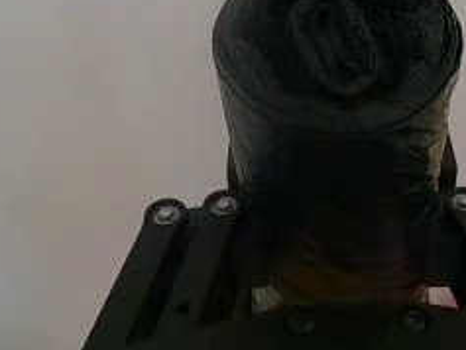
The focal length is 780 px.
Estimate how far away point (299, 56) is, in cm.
13.8
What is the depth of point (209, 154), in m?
0.312
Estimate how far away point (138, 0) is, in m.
0.278
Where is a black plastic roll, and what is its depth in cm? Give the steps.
Position in the image: (339, 48)
Opposite edges: (227, 122), (447, 122)
Apparent size = 447 - 227 = 220 px
Physical size ~ 4.1 cm
Distance from the camera = focal length * physical size / apparent size = 780 * 4.1 / 220 = 14.5 cm
